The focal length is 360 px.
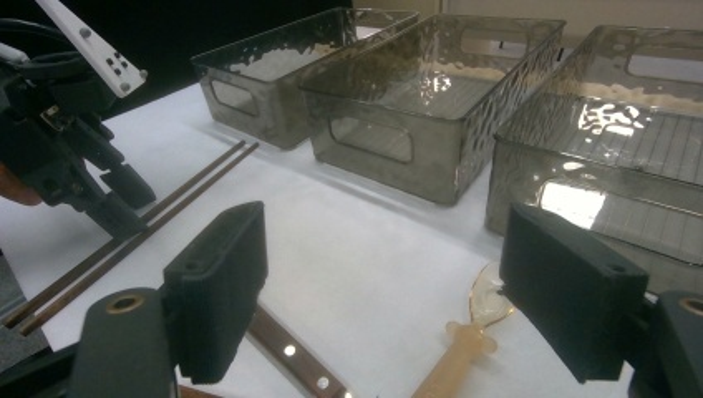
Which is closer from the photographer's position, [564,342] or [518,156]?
[564,342]

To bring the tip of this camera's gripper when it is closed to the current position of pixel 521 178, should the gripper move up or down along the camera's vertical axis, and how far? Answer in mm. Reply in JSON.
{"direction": "up", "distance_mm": 22}

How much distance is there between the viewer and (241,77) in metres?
0.357

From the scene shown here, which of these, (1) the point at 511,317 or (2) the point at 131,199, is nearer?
(1) the point at 511,317

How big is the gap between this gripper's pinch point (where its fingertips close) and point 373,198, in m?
0.196

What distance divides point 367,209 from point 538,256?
21.4 centimetres

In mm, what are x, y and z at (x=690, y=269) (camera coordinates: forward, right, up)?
(184, 175, -36)

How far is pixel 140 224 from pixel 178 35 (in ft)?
1.393

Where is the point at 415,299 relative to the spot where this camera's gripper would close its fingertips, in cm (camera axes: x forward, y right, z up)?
(11.4, 3.2, -5.4)

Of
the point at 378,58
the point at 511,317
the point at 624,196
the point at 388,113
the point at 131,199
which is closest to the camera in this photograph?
the point at 624,196

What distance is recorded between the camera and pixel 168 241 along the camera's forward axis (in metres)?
0.295

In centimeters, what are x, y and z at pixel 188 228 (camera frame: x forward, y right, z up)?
(30.5, -13.8, -2.3)

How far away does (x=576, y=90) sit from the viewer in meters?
0.369

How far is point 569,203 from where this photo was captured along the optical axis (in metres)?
0.246

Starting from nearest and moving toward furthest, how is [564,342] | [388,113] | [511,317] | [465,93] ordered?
[564,342], [511,317], [388,113], [465,93]

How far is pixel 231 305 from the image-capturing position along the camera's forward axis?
0.232 feet

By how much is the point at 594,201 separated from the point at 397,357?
7.12 inches

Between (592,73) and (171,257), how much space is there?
0.452 meters

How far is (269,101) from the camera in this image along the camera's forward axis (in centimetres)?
34.9

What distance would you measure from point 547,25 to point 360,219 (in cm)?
31.6

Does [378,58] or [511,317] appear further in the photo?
[378,58]

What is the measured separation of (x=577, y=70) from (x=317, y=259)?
12.01 inches

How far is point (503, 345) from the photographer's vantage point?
198mm

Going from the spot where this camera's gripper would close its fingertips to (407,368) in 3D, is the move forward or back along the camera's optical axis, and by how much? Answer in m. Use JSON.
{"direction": "forward", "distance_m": 0.082}

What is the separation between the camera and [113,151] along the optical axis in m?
0.304

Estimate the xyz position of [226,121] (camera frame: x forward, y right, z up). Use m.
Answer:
(0.436, -0.150, 0.095)

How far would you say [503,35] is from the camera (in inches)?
16.93
